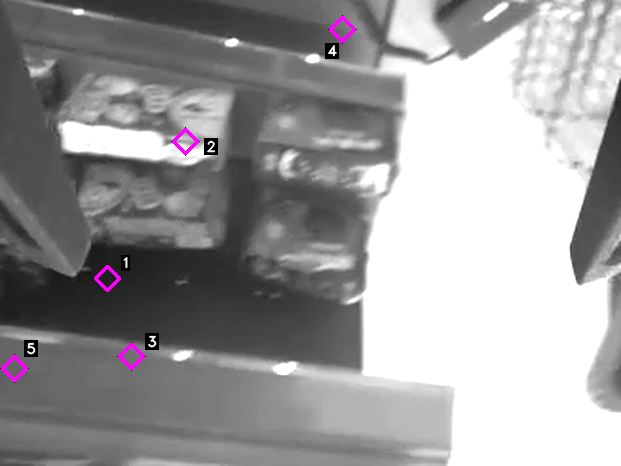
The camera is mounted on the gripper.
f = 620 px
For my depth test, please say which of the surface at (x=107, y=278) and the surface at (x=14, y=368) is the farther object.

The surface at (x=107, y=278).

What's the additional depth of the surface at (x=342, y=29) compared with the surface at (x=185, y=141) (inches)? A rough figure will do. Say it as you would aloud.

Seventeen inches.

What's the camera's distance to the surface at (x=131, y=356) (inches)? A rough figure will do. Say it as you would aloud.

Thirteen inches.

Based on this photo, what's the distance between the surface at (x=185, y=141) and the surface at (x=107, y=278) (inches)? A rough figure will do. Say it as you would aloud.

Eight inches.

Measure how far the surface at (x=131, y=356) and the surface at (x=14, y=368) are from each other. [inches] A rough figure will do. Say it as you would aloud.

Two inches.

